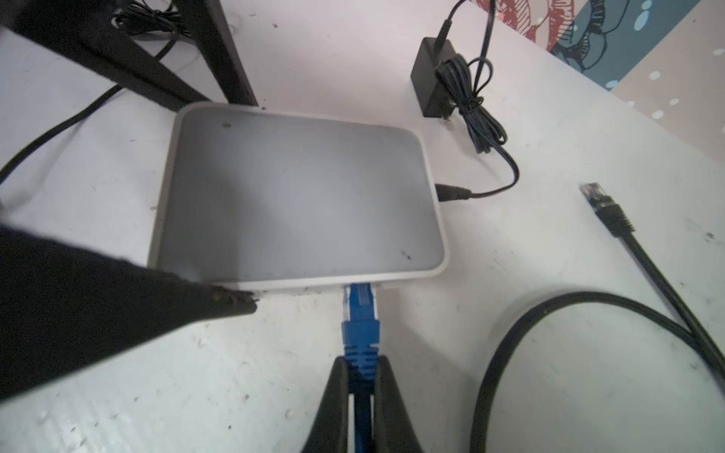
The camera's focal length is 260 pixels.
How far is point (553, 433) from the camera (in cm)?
12.5
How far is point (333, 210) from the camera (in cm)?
9.7
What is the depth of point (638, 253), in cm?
17.9
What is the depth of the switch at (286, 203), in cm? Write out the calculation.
Real size ≈ 10.3 cm
Edges: (161, 186), (443, 225)
Size in the image = sqrt((443 - 161)^2 + (225 - 186)^2) = 285 px
Depth = focal length * real size / size in the image = 260 * 10.3 / 285 = 9.4 cm
